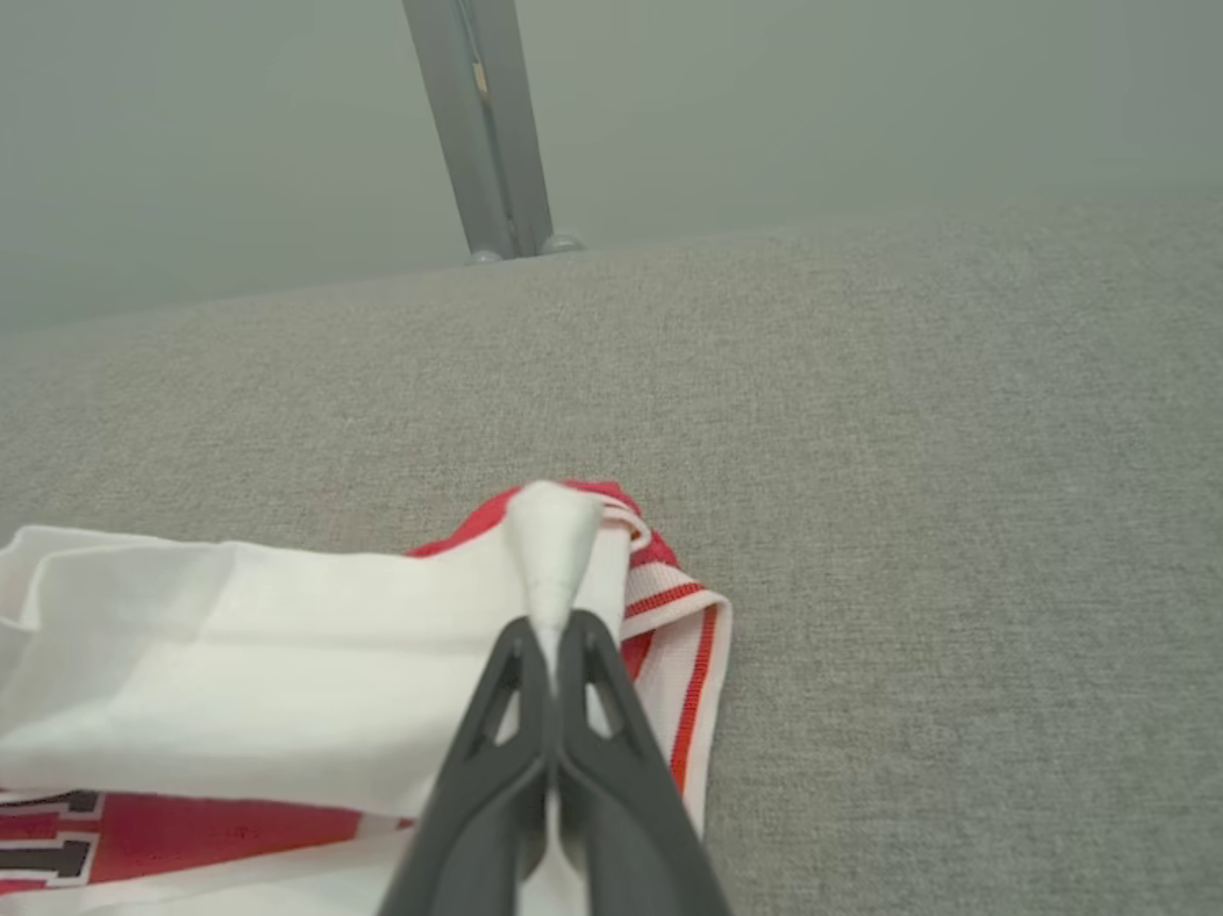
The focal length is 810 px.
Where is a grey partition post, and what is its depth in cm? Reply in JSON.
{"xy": [463, 63], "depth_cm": 59.0}
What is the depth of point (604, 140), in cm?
62.3
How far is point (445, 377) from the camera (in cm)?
30.0
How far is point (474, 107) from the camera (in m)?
0.613
